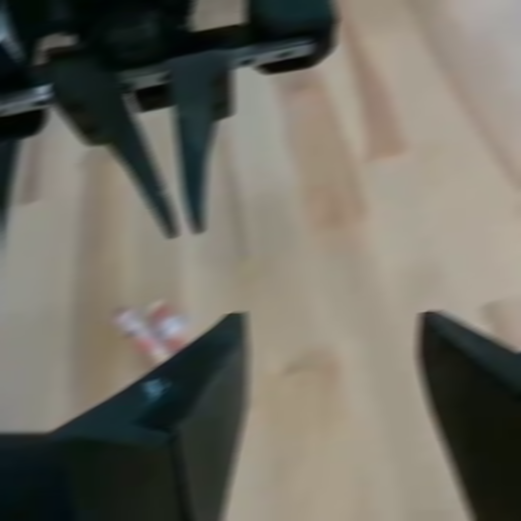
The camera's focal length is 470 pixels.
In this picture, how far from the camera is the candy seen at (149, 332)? Roughly 292 millimeters.
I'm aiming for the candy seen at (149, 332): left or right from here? Hmm, left.
